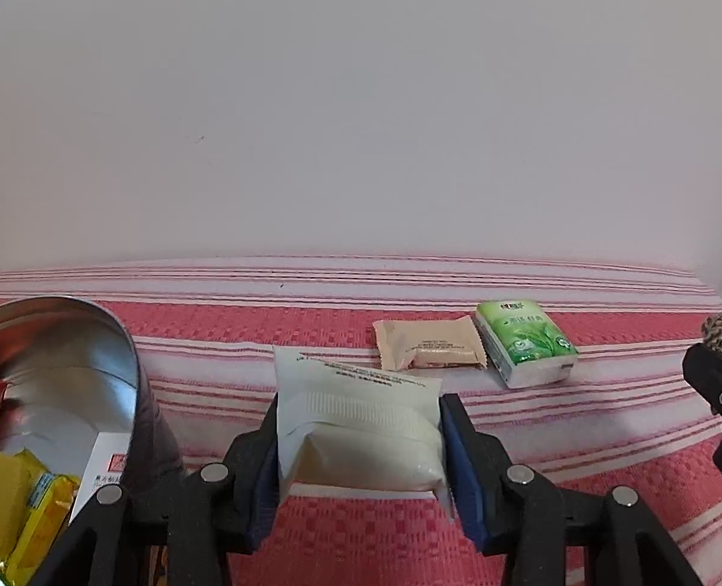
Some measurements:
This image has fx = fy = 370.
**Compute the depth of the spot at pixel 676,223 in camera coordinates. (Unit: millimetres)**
It's roughly 391 millimetres from the lens.

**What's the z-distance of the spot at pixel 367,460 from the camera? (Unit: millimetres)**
I'd estimate 85 millimetres.

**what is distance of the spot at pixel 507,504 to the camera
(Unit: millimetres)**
About 67 millimetres from the camera.

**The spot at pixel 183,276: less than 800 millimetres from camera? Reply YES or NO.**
YES.

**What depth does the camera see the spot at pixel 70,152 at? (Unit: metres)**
0.314 metres.

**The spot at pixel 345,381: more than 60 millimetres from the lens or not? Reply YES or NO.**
YES.

